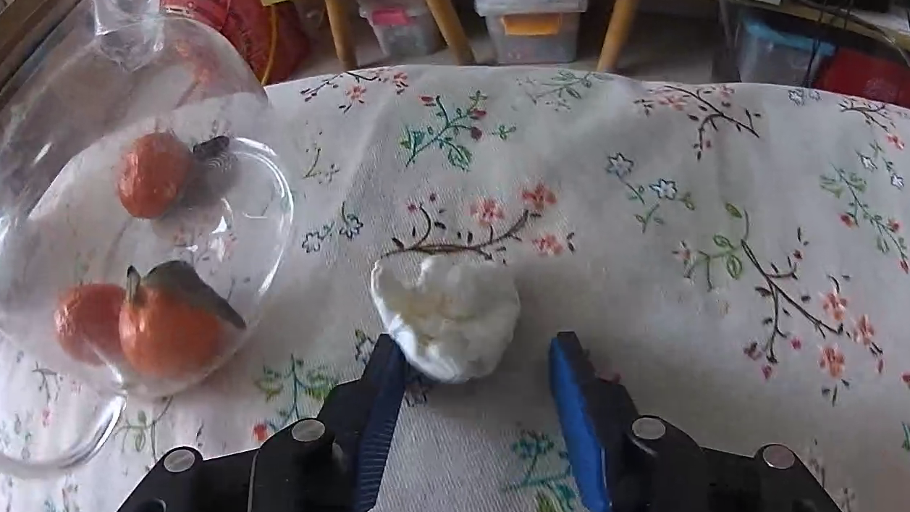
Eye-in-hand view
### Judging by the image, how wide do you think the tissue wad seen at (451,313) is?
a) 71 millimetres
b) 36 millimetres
b) 36 millimetres

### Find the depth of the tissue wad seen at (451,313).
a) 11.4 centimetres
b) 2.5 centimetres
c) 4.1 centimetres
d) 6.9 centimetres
a) 11.4 centimetres

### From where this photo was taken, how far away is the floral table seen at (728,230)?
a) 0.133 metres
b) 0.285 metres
a) 0.133 metres

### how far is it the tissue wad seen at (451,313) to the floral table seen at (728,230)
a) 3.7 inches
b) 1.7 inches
a) 3.7 inches

